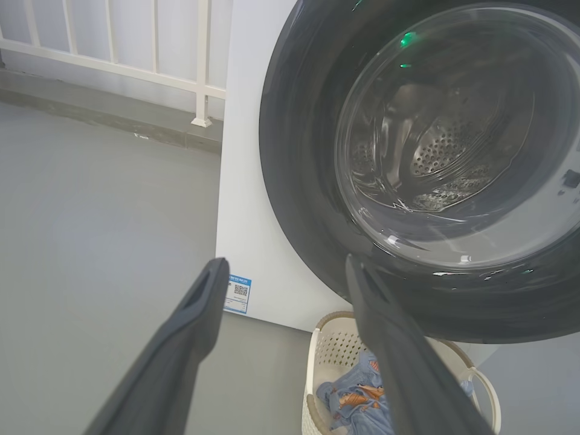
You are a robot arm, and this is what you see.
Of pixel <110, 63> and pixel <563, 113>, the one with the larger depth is pixel <110, 63>.
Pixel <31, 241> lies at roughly 71.7 cm from the camera.
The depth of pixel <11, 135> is 108.7 cm.
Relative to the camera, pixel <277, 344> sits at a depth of 62.1 cm.
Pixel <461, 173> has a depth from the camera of 43.2 cm.
